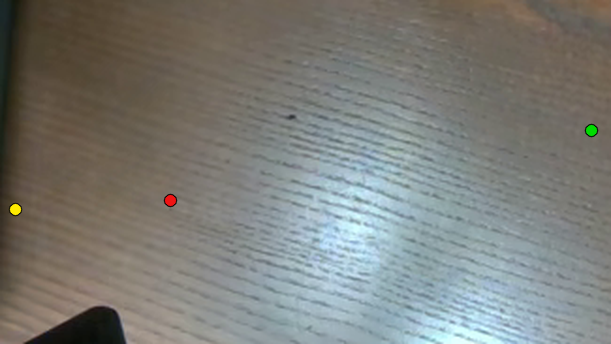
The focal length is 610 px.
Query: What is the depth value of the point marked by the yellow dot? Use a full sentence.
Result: Seen from the camera, the point marked by the yellow dot lies at a depth of 27.3 cm.
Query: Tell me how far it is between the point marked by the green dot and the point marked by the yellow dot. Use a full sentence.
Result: The direct distance between the point marked by the green dot and the point marked by the yellow dot works out to 22.9 cm.
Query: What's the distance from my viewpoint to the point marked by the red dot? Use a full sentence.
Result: The camera is separated from the point marked by the red dot by 25.2 cm.
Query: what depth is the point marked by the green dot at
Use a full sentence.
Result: The distance between the lens and the point marked by the green dot is 19.9 cm.
